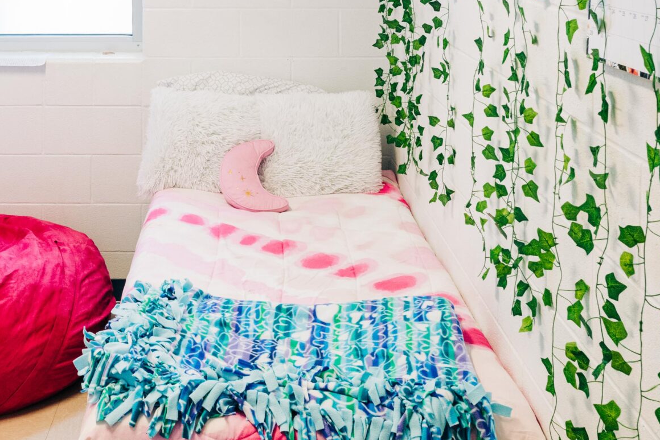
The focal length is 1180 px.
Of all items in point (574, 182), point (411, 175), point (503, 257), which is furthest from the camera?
point (411, 175)

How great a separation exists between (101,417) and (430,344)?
2.43 feet

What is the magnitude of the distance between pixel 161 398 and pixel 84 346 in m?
1.56

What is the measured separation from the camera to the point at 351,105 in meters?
4.05

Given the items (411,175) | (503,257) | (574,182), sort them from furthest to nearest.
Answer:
(411,175) > (503,257) > (574,182)

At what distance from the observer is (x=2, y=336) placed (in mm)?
3317

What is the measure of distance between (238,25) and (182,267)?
1.45 metres

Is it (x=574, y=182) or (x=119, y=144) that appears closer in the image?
(x=574, y=182)

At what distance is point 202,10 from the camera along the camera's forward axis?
424 centimetres

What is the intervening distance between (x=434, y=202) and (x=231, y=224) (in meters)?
0.60

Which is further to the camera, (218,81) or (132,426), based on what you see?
(218,81)

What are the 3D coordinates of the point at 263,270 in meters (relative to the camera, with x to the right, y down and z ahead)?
(-0.18, 0.13, 3.14)

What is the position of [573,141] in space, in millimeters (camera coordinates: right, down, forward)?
(404, -133, 2048)

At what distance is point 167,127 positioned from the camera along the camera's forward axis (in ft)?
13.0

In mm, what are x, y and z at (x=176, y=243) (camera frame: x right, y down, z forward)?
(-426, 65, 3262)

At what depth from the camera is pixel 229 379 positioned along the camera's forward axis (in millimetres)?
2262

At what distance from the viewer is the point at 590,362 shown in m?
1.99

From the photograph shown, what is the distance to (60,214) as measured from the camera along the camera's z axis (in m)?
4.33

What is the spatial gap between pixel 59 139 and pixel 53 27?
0.47 meters

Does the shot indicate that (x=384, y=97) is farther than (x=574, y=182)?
Yes

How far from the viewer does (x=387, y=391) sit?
2237 mm

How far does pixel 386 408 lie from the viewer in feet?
7.25

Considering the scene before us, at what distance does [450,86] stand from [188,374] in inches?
51.0
